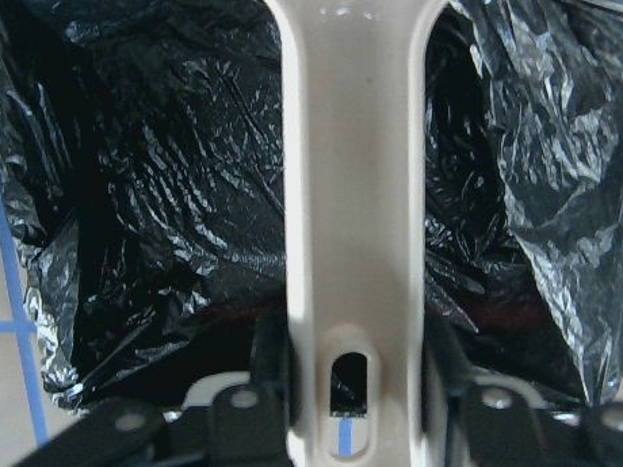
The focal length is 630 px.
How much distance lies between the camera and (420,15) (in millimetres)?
134

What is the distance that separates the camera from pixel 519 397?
111 millimetres

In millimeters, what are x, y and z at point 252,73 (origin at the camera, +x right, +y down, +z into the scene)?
(-36, -97, 379)

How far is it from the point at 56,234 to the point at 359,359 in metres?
0.289

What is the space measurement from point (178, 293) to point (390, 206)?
0.299 m

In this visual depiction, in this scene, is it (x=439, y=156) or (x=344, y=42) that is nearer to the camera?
(x=344, y=42)

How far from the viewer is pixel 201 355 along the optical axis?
1.408 feet

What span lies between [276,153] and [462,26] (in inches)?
5.27

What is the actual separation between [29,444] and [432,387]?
1.498ft

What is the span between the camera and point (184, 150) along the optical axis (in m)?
0.391

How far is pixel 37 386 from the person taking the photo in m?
0.477

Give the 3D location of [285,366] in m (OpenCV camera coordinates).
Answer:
(-0.006, 0.028, 0.131)

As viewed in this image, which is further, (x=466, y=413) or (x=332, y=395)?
(x=332, y=395)

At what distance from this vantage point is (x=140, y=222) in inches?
15.83

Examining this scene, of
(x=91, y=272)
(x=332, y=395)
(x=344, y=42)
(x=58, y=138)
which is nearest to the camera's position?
(x=344, y=42)

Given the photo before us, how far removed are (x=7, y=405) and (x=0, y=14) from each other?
0.294 metres

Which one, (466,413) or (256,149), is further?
(256,149)

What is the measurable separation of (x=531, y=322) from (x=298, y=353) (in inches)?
12.43

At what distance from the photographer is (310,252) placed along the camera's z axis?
0.143 metres

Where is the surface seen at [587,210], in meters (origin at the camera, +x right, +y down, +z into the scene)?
(0.173, -0.015, 0.395)

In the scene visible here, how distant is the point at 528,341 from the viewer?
424mm

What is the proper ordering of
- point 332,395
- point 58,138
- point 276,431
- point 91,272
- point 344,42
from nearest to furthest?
point 276,431 < point 344,42 < point 332,395 < point 58,138 < point 91,272

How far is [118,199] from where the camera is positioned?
15.55 inches
